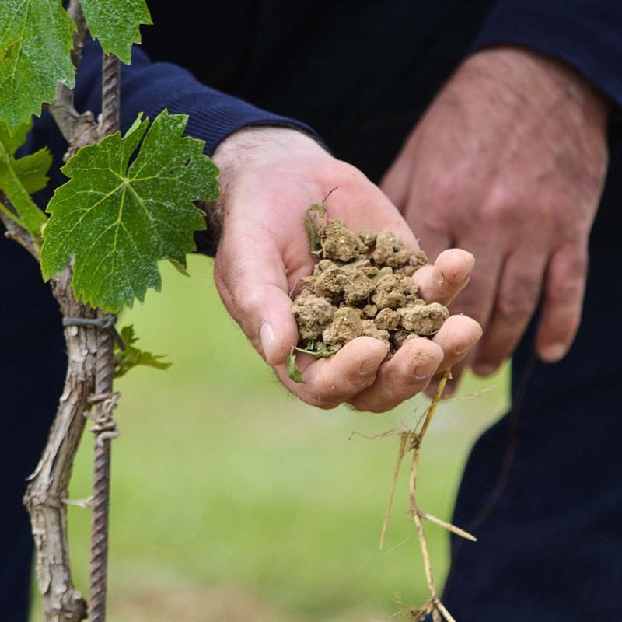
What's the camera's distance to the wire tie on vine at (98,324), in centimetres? 68 centimeters.
